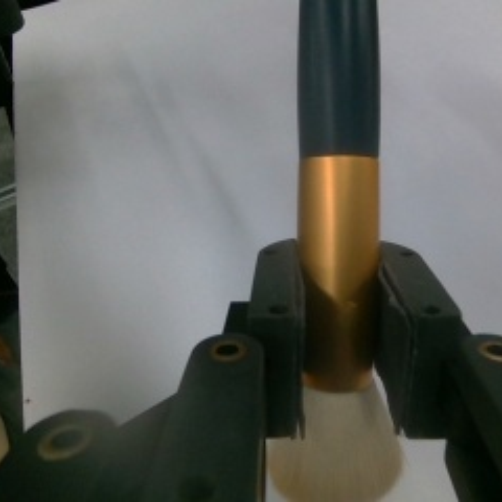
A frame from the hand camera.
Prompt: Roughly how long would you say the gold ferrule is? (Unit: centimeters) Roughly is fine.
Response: Around 4 cm

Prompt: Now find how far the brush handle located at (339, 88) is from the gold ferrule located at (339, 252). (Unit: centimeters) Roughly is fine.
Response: Around 3 cm

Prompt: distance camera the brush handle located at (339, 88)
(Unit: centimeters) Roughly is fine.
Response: Around 7 cm

